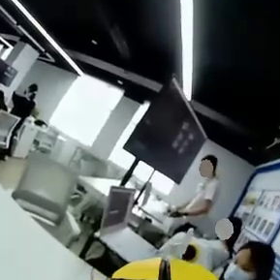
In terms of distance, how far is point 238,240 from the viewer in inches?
101.96

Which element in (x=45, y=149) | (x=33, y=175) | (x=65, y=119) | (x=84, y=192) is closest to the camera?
(x=33, y=175)

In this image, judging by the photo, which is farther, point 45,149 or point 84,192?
point 45,149

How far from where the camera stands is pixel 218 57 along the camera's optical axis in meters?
2.396

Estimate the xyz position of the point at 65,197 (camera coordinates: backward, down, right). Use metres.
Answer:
(-1.527, 0.440, -0.609)

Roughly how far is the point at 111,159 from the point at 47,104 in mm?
2642

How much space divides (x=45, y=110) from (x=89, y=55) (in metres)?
2.111

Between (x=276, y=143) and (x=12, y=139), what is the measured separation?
4.792 meters

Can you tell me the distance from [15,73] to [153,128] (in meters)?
3.438

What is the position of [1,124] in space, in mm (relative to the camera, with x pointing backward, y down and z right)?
(-2500, -285, -2037)

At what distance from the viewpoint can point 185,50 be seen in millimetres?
2055

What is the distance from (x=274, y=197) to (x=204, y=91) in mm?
2102

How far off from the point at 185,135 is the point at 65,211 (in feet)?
3.701

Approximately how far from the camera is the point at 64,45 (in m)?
4.615

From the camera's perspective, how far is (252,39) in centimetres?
175.4

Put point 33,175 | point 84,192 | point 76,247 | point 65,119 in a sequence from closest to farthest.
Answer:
point 33,175
point 76,247
point 84,192
point 65,119

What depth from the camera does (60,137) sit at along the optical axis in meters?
4.619

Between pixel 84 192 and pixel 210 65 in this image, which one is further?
pixel 210 65

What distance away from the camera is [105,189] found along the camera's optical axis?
2.359 m

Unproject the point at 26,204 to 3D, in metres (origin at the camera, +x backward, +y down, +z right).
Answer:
(-1.353, 0.465, -0.891)

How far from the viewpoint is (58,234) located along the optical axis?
1429mm

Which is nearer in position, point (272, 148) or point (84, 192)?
point (84, 192)

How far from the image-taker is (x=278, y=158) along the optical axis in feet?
10.187
